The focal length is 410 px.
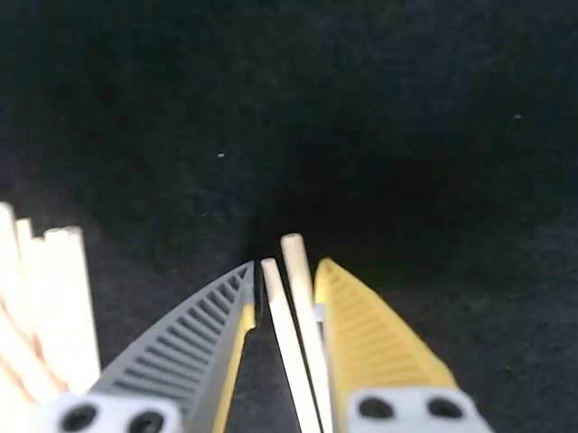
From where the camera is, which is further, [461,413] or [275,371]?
[275,371]

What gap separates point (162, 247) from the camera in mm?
140

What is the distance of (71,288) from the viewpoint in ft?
0.49

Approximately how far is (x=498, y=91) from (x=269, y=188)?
2.70 inches

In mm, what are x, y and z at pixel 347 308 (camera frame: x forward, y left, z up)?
(105, -17, -25)

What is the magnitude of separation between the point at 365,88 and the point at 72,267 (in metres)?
0.12

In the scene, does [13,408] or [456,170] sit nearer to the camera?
[456,170]

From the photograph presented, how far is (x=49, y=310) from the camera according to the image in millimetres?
154

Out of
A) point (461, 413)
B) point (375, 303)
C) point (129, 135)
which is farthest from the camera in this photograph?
point (129, 135)

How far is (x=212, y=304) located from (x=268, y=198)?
3.9 centimetres

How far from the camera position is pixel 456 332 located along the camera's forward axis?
132 millimetres

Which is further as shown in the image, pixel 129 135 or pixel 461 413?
pixel 129 135

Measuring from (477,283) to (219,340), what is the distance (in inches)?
3.18

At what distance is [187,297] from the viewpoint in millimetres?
144

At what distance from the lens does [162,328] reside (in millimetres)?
96

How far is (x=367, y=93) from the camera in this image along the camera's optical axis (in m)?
0.12

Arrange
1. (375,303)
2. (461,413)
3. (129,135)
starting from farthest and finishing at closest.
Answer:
(129,135), (375,303), (461,413)

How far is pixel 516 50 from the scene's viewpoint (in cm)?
10.7

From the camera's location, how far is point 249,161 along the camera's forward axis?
127 mm

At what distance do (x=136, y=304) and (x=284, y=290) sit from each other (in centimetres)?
5.5

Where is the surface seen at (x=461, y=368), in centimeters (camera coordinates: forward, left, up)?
(13.5, -6.0, -5.1)

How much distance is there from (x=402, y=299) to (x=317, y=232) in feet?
0.11

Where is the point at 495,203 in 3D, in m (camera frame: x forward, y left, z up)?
(0.119, -0.062, 0.002)
